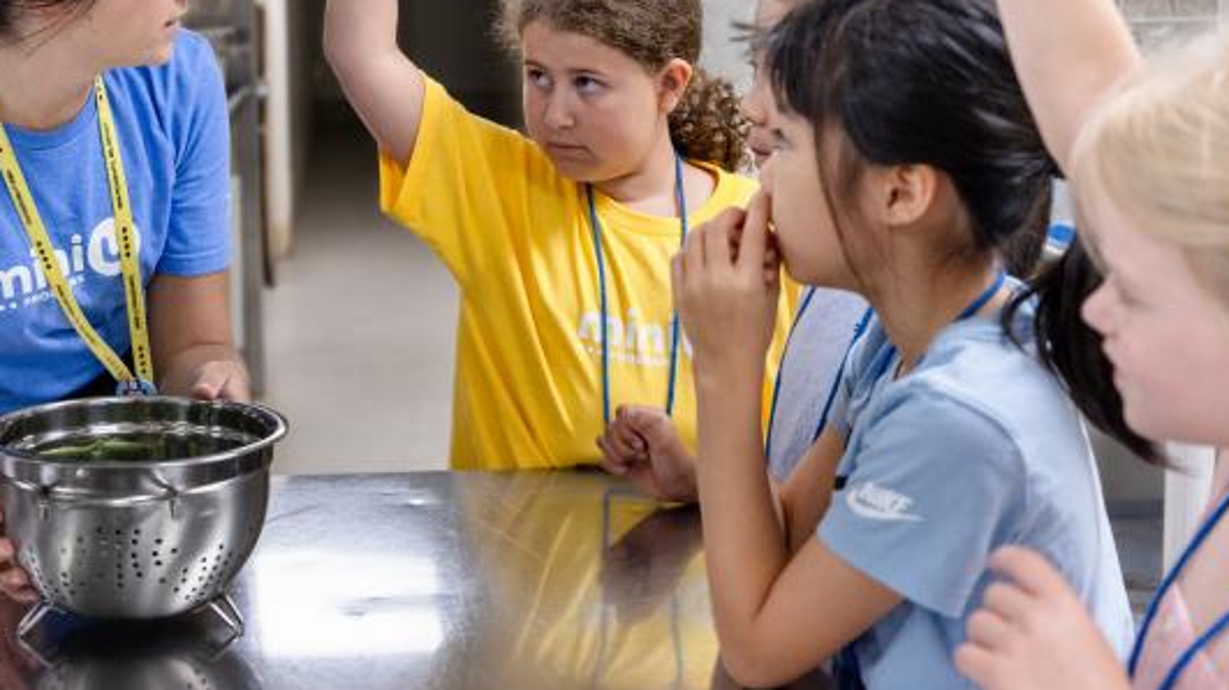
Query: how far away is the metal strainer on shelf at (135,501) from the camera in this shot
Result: ~2.03 meters
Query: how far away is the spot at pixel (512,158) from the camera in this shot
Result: ~2.72 meters
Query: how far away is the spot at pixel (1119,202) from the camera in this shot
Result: ~1.76 meters
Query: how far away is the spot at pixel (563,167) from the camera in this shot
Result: ~2.67 meters
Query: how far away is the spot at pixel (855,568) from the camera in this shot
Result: ~1.94 meters
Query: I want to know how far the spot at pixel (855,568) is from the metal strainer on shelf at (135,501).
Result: ~0.51 meters
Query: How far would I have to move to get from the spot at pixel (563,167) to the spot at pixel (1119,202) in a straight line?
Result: ~0.98 meters
